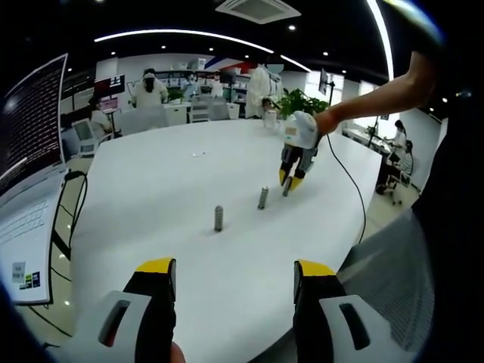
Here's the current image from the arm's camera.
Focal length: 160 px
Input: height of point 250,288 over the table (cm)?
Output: 0.0 cm.
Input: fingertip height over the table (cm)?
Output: 13.2 cm.
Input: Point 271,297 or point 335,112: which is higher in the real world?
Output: Point 335,112.
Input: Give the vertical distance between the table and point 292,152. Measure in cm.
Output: 12.2 cm.
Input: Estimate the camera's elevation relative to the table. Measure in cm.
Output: 24.4 cm.
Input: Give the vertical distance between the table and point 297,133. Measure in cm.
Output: 18.4 cm.
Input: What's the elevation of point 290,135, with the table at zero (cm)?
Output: 17.6 cm.
